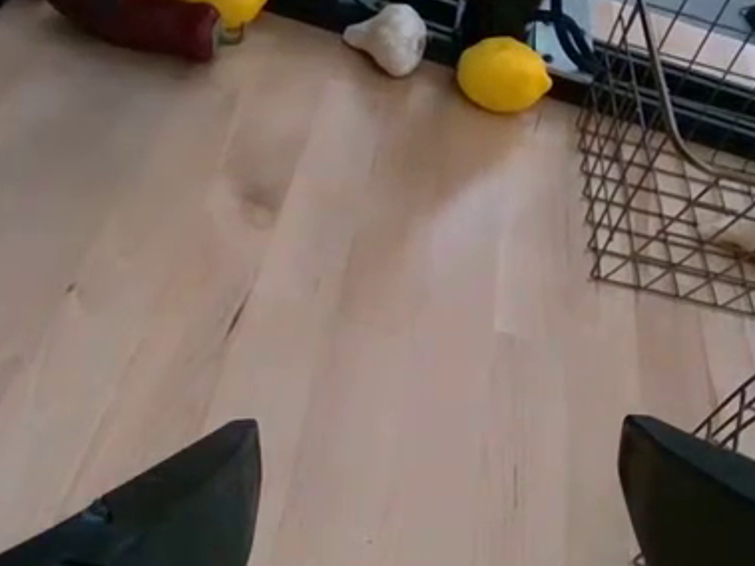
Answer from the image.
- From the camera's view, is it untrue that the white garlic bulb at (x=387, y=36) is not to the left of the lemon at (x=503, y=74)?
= yes
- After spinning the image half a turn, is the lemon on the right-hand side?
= no
